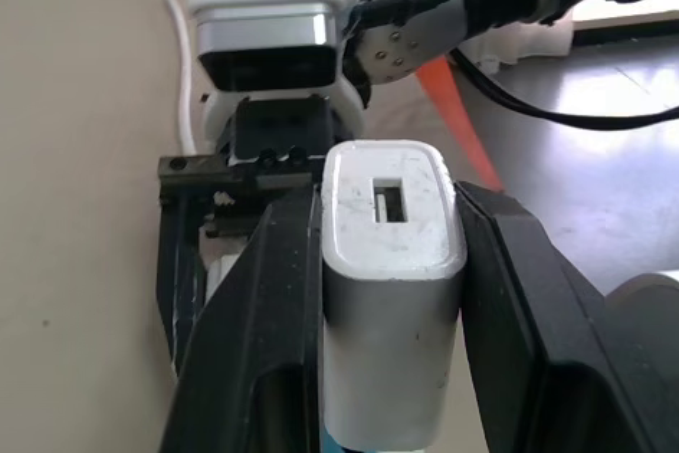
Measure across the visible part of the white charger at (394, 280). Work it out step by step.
Actual span ≈ 5.7 cm
Opposite edges: (394, 141), (394, 450)
Apparent span = 450 − 141 = 309 px
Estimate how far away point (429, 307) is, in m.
0.085
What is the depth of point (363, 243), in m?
0.086
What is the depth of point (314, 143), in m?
0.192
